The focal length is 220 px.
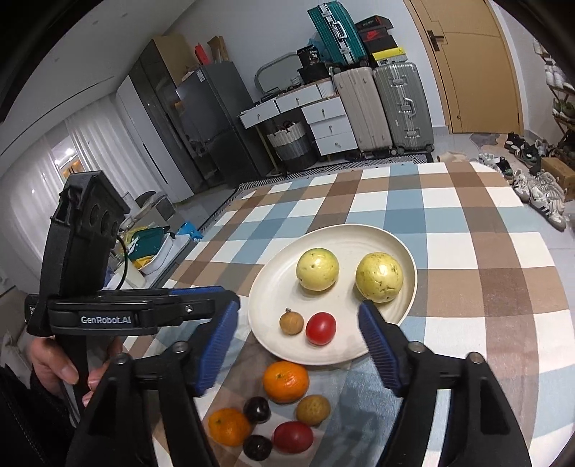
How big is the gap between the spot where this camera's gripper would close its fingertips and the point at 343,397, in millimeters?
107

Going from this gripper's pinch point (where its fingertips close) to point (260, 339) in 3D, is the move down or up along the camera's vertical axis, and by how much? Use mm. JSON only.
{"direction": "down", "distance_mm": 57}

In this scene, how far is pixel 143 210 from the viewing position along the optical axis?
49.91 inches

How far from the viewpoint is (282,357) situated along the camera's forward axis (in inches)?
7.28

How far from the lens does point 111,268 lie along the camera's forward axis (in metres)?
0.785

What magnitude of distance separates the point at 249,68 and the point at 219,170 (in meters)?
1.375

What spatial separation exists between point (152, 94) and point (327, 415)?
142.33 inches

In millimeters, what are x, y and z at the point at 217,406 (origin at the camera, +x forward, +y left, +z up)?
(188, 90, -175)

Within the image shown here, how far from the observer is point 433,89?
1427mm

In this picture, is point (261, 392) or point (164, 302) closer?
point (164, 302)

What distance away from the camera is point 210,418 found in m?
0.147

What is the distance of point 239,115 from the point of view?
1.913m

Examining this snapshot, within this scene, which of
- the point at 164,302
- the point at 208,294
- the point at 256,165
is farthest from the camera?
the point at 256,165

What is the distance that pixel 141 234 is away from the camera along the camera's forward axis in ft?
2.741

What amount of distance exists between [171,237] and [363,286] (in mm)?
991

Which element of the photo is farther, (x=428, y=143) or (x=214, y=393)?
(x=428, y=143)

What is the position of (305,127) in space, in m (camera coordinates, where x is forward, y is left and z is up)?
(1.946, -0.070, 1.198)

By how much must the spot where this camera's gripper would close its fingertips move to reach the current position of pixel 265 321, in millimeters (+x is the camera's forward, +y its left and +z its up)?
(117, 40, -49)

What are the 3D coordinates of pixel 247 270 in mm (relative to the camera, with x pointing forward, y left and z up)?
(361, 84, -36)

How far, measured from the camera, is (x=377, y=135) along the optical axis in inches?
62.80

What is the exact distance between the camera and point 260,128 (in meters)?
2.099

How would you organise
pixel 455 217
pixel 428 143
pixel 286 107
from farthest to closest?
1. pixel 286 107
2. pixel 428 143
3. pixel 455 217

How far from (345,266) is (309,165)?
202.9 cm

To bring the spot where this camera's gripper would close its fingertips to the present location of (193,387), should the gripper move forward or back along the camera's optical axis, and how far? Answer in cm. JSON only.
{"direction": "back", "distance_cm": 6.9}

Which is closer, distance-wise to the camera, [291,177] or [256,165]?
[291,177]

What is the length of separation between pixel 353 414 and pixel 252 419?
8.9 cm

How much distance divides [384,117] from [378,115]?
0.051 metres
